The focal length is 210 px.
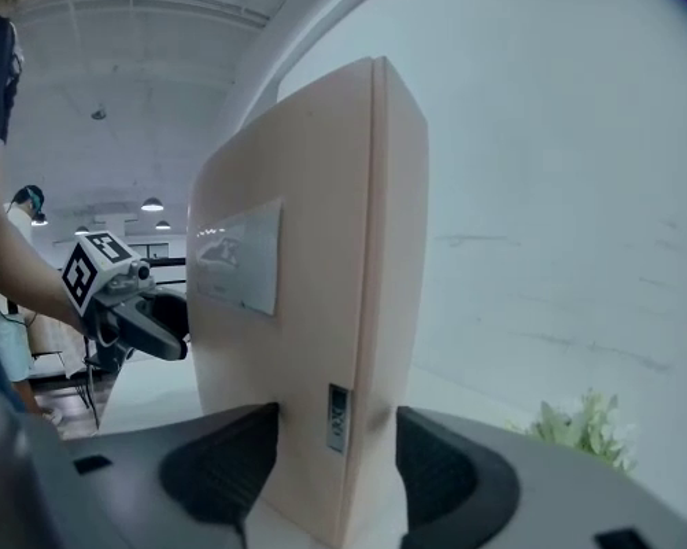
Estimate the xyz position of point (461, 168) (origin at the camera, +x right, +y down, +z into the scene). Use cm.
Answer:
(23.3, -21.6, 36.7)

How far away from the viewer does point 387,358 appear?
84mm

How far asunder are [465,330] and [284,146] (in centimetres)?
41.1

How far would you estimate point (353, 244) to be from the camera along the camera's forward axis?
0.261 ft

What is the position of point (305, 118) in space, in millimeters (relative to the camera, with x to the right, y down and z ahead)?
(-19, -83, 98)

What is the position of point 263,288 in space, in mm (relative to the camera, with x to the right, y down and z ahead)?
(-43, 7, 105)

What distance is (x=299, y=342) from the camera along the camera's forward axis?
0.305 feet

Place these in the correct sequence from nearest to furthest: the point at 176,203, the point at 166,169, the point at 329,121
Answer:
the point at 329,121 → the point at 166,169 → the point at 176,203

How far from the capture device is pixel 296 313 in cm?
9.4

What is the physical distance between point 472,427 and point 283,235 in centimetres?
11.7

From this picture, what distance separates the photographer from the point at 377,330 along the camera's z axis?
0.078 m

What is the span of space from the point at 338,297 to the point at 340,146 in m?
0.065

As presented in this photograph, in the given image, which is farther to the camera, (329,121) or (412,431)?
(329,121)

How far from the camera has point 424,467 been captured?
0.182ft

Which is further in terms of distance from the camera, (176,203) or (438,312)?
(176,203)

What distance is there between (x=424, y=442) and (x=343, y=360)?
4.6 cm

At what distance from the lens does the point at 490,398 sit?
303mm

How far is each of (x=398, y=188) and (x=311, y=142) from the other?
0.160 feet

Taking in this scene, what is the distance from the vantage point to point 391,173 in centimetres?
8.0

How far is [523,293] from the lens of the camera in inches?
11.30

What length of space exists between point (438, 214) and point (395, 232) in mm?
386

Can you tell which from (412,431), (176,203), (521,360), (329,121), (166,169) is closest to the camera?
(412,431)

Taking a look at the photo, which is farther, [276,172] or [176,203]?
[176,203]
